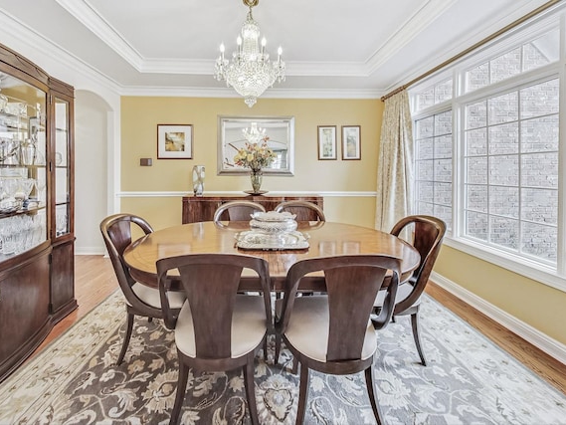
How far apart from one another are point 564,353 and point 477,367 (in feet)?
2.07

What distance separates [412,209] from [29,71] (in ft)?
13.6

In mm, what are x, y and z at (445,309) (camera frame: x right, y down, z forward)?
(1493, 890, 2877)

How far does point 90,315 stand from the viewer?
8.81 feet

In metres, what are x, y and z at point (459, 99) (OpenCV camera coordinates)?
(1.82, -1.17, 3.23)

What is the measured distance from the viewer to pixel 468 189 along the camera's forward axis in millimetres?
3268

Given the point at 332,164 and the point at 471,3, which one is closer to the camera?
the point at 471,3

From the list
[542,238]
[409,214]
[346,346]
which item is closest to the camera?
[346,346]

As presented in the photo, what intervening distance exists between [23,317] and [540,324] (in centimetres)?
365

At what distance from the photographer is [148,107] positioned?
14.8 ft

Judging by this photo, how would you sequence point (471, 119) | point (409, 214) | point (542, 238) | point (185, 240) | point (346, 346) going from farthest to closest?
point (409, 214), point (471, 119), point (542, 238), point (185, 240), point (346, 346)

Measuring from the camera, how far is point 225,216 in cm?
400

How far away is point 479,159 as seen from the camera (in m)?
3.08

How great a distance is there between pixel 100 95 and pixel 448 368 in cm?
465

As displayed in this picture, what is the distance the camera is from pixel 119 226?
2.10 metres

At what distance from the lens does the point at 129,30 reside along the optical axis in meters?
2.96

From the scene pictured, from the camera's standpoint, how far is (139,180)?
4.59 metres

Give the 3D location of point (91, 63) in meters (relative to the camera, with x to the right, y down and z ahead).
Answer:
(-2.21, -1.71, 3.49)

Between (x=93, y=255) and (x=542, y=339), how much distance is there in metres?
5.51

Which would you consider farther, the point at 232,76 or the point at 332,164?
the point at 332,164

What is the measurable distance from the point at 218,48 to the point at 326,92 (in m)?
1.83

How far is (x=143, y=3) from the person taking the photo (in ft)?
8.25

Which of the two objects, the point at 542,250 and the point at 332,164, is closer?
the point at 542,250
